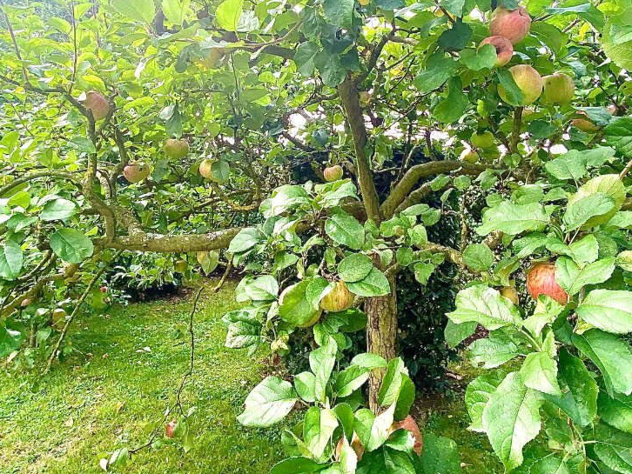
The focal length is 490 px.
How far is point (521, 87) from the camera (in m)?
0.838
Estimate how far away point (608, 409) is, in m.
0.464
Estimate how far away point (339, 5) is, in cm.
67.8
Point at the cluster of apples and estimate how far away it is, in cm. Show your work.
Pixel: (524, 73)
Opposite edges: (493, 12), (554, 104)
Apparent size = sqrt((554 - 493)^2 + (104 - 12)^2) = 110 px
Physical size: about 18.9 cm
Depth = focal length * physical size / apparent size = 490 * 18.9 / 110 = 84.2 cm
